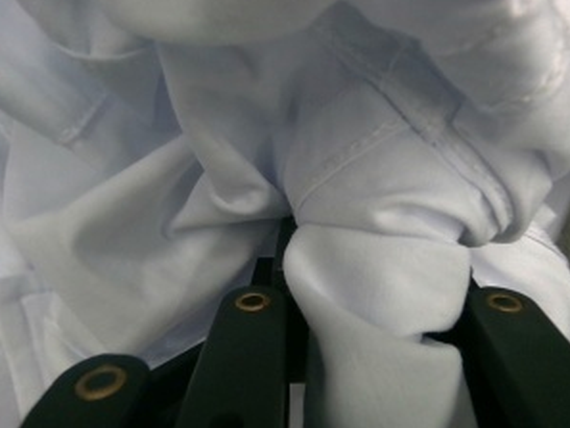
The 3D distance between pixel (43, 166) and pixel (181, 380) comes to 113 millimeters.
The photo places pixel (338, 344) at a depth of 67 millimeters.
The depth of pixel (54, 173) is 148 millimeters.
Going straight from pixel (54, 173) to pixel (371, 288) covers 124 millimeters.
